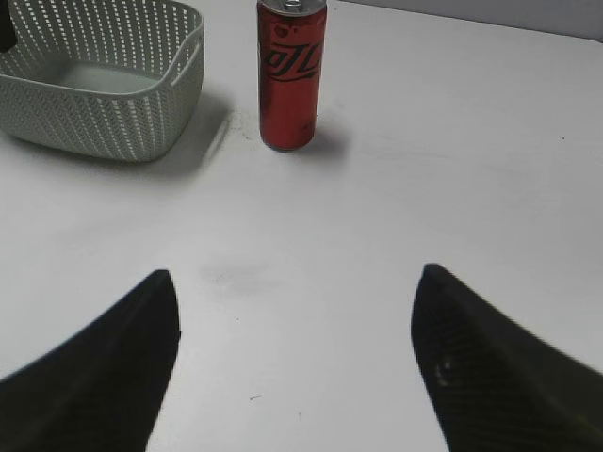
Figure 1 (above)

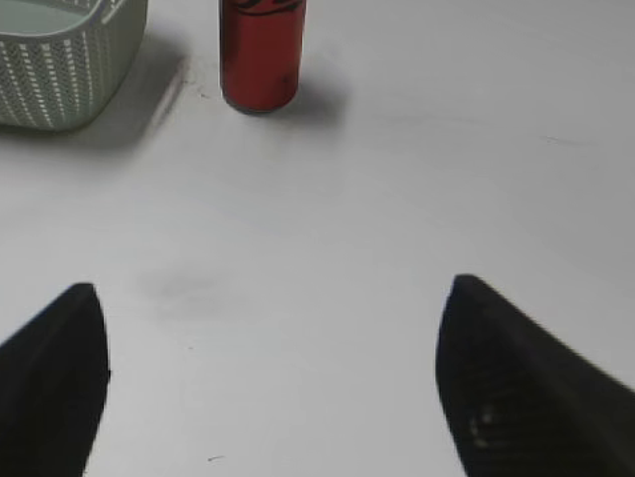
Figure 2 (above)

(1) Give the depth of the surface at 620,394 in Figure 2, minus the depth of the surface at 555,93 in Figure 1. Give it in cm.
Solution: -43.9
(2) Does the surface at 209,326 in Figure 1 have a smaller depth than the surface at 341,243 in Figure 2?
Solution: Yep
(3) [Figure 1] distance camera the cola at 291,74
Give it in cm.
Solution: 37.8
